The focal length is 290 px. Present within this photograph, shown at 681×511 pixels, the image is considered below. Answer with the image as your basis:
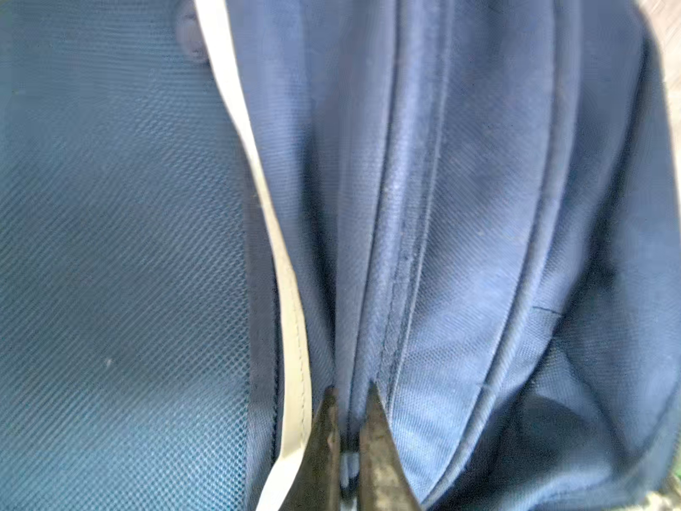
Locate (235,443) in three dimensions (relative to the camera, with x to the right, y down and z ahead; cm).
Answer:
(-4.0, 6.8, 11.4)

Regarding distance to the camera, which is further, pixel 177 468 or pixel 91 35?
pixel 177 468

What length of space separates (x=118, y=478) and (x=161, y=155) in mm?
105

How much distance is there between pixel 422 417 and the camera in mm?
118

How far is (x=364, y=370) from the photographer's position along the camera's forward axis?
9.1cm

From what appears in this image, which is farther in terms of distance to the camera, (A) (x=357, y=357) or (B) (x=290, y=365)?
(B) (x=290, y=365)

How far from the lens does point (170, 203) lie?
9.4 centimetres

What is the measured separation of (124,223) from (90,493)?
0.087 metres

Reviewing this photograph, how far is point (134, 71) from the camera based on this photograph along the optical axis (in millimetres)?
90

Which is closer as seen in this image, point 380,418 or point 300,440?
point 380,418

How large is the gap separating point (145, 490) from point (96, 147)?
11.1 centimetres

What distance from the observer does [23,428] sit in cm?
9.7

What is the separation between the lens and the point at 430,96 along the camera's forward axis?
0.065 metres

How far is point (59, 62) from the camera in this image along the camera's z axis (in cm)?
9.1

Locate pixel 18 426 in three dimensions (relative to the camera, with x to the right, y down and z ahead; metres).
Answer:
(-0.103, 0.051, 0.097)

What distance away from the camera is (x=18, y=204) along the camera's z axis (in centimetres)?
9.3

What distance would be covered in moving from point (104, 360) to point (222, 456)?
5.4 centimetres

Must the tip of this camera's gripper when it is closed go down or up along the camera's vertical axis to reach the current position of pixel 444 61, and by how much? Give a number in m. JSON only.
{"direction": "up", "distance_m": 0.090}

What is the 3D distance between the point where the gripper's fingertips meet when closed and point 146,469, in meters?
0.078

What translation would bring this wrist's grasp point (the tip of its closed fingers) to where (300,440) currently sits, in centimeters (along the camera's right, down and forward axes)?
(-1.9, 1.8, 1.5)

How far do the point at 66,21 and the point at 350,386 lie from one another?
0.137 m

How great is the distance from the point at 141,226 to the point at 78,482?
8.4cm

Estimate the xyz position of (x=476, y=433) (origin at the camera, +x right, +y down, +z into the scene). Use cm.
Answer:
(6.0, 7.3, 12.5)

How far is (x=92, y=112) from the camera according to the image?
0.092 m

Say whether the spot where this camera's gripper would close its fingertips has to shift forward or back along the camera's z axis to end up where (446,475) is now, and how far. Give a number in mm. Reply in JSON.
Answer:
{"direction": "forward", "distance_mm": 29}
